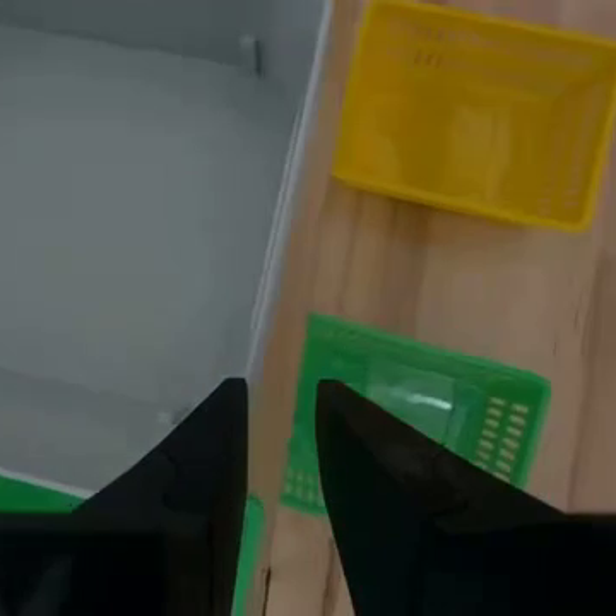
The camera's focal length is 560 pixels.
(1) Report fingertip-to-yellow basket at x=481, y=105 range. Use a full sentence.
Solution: From the fingertips, the distance to the yellow basket at x=481, y=105 comes to 0.338 metres.
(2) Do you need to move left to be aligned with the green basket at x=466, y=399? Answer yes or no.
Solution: no
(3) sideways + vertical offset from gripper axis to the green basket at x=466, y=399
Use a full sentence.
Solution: The alignment correction needed for the green basket at x=466, y=399 in the gripper frame is 0.135 metres right and 0.119 metres down.
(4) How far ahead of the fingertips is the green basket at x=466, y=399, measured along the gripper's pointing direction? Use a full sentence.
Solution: To be level with the green basket at x=466, y=399, the gripper must still advance 0.221 metres.
